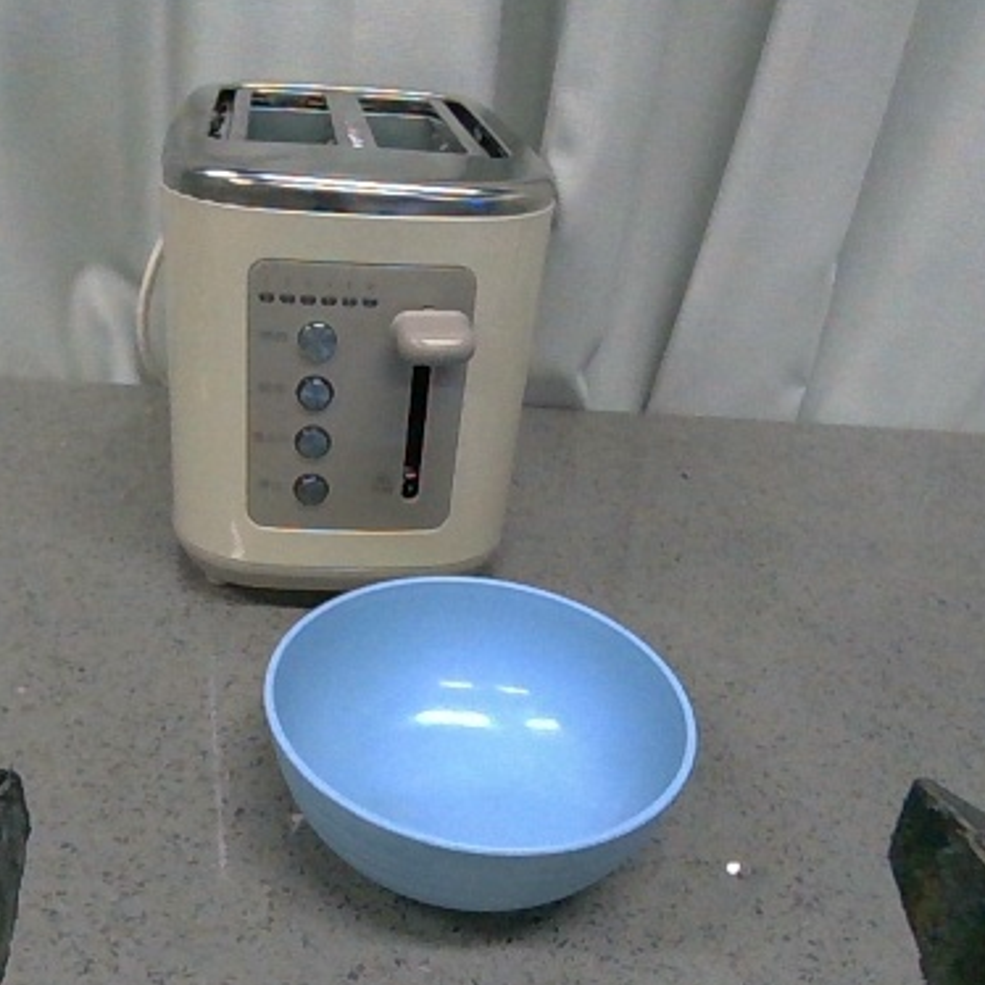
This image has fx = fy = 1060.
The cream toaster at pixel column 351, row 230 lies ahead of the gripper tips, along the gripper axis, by 13 inches.
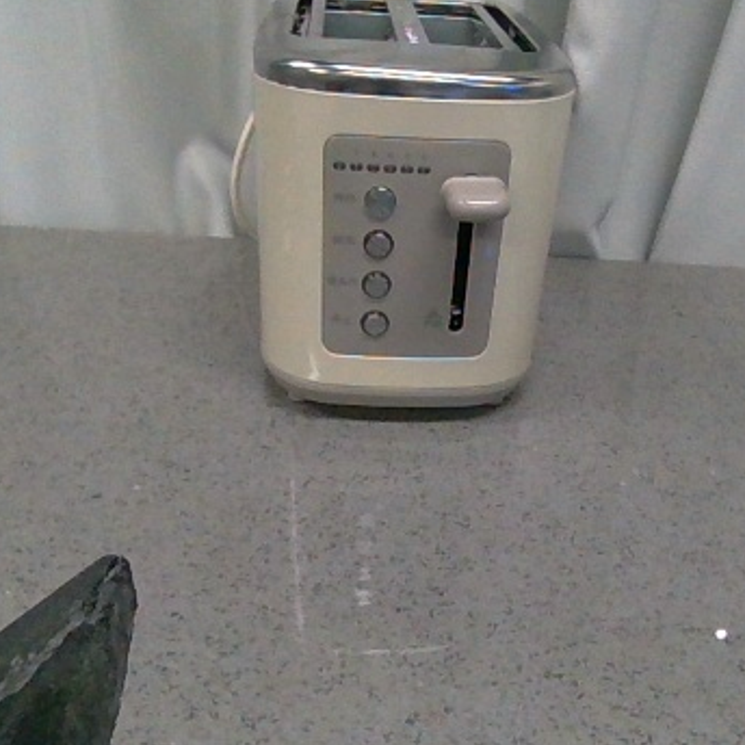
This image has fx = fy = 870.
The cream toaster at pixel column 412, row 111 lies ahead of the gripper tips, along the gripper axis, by 13 inches.
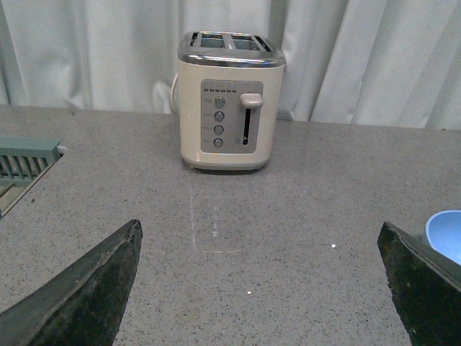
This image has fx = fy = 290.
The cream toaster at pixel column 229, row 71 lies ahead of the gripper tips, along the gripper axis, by 13 inches.
